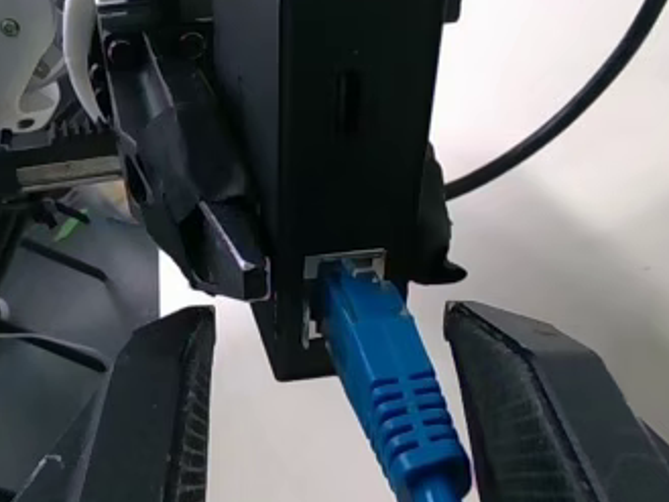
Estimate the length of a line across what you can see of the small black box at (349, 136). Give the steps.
True span: about 2.8 cm
Endpoints: (240, 141), (429, 134)
Apparent span = sqrt((429 - 240)^2 + (141 - 134)^2) = 189 px
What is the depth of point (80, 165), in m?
0.188
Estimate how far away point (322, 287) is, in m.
0.114
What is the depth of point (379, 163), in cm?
10.7
